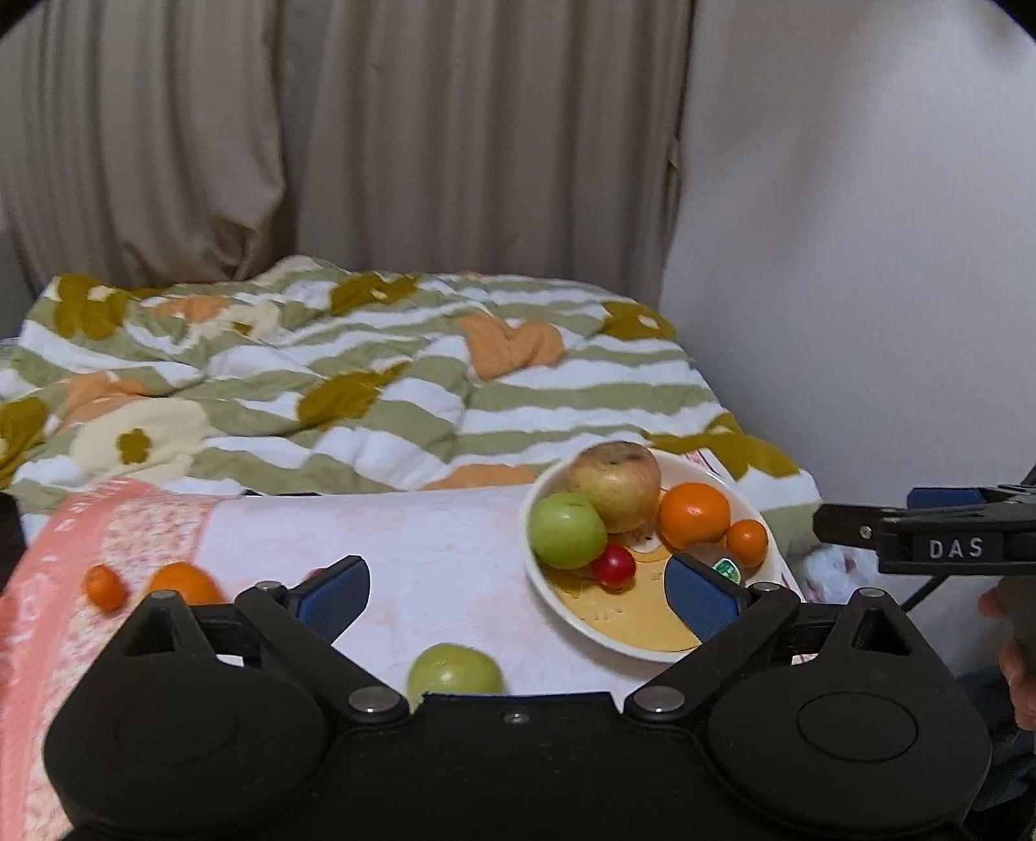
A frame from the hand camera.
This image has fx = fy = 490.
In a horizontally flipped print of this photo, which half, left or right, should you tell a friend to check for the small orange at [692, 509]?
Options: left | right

left

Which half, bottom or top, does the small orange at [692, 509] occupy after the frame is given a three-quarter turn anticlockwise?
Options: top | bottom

bottom

